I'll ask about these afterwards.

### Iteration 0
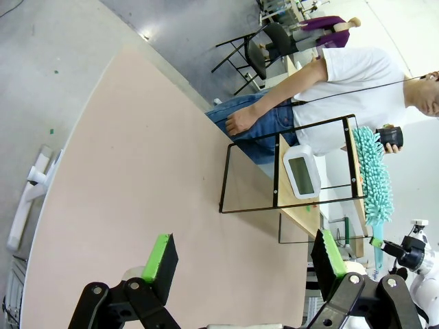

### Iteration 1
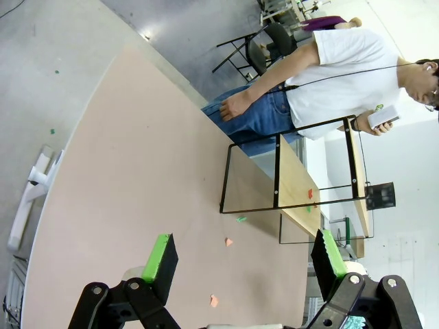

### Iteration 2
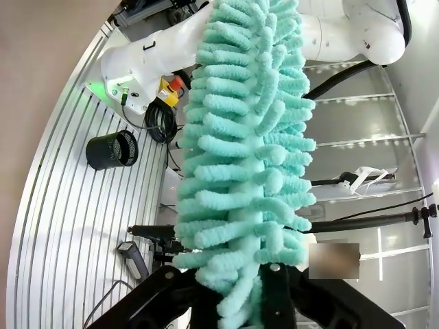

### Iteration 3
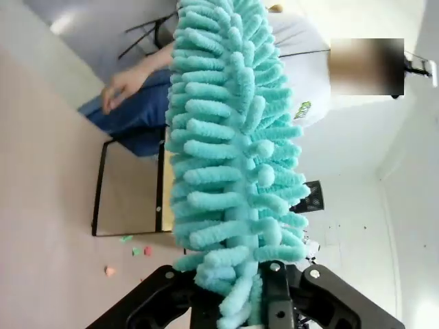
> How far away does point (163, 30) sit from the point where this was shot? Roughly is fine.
Close to 241 centimetres.
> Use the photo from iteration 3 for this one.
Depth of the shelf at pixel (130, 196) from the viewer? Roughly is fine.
57 centimetres or so.
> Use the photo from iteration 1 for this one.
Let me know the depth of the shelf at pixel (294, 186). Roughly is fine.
It's 65 centimetres away.
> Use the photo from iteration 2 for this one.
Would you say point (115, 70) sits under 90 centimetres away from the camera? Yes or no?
Yes
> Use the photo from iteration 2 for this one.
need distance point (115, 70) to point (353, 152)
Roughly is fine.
I get 247 centimetres.
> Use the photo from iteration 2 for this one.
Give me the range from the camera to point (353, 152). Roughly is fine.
The depth is 236 centimetres.
